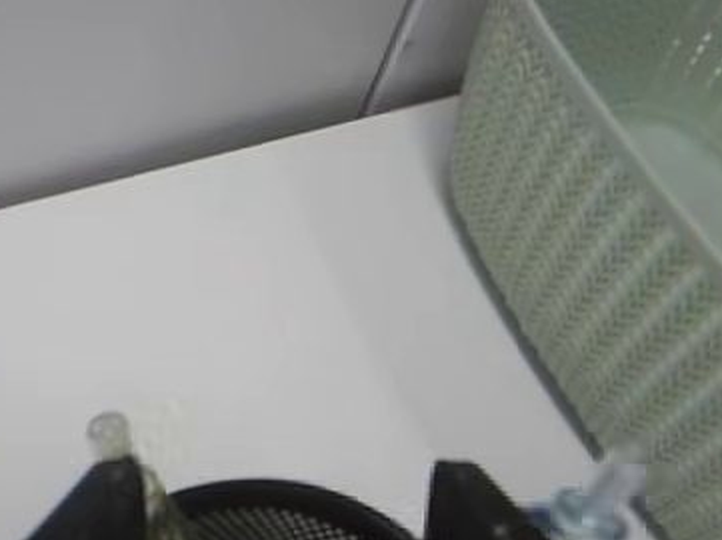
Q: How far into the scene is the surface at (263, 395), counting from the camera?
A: 28.3 cm
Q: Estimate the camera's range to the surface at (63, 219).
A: 29.8 cm
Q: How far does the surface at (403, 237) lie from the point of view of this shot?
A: 33.3 cm
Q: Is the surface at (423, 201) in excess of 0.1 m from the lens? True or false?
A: true
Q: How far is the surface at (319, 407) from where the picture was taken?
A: 28.6 cm
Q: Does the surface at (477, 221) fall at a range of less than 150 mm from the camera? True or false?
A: false
